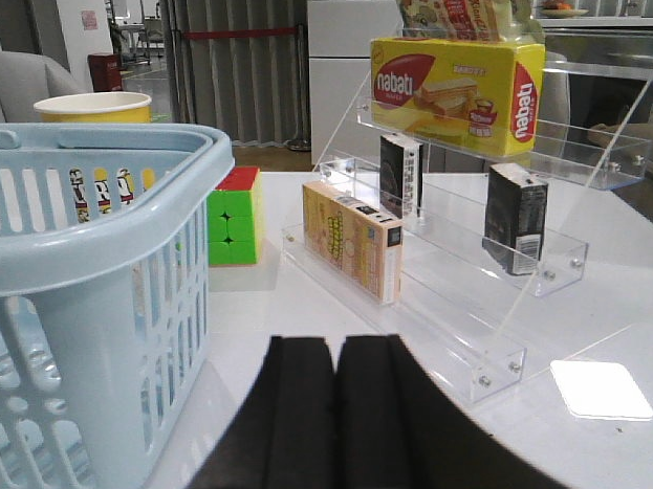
nearer the camera? the spot at column 332, row 385 or the spot at column 147, row 105
The spot at column 332, row 385.
Locate a nabati box with one point.
column 455, row 84
